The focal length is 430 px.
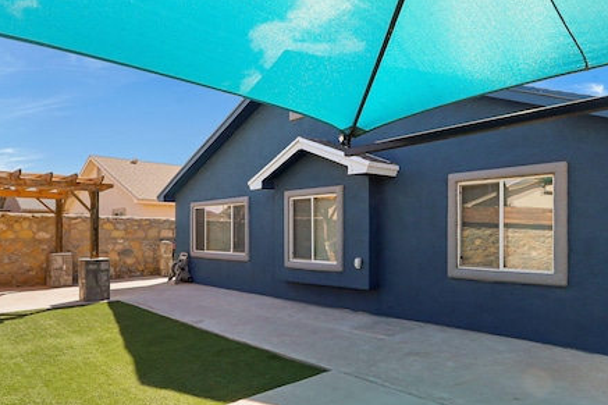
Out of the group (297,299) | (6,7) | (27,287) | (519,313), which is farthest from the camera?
(27,287)

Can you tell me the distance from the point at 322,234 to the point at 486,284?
358cm

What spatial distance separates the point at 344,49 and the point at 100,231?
41.8 feet

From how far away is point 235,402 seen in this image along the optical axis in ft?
13.8

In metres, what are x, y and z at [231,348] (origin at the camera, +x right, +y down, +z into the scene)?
(-1.03, 2.07, 6.08)

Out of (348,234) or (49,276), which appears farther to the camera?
(49,276)

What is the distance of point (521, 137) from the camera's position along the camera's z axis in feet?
22.3

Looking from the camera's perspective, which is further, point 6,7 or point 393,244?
point 393,244

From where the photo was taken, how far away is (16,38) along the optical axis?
291 centimetres

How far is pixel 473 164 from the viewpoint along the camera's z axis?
728cm

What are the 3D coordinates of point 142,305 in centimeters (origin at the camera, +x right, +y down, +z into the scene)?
(-358, 228, 947)

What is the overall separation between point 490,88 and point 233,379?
4118 mm

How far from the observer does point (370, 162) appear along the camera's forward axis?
801 centimetres

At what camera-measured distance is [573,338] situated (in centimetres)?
617

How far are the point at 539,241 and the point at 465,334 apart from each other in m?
1.86

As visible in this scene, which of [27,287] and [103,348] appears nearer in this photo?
[103,348]

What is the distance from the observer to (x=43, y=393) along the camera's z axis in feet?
14.5

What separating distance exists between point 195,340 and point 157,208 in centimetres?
1544

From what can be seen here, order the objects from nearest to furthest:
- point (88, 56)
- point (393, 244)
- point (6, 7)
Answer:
1. point (6, 7)
2. point (88, 56)
3. point (393, 244)

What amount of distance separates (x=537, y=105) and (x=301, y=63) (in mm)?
4594

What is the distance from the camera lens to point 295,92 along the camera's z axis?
4.22 m

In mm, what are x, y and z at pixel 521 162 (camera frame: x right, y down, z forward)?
(3402, -633, 6781)

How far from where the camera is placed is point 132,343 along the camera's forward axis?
6.42 meters
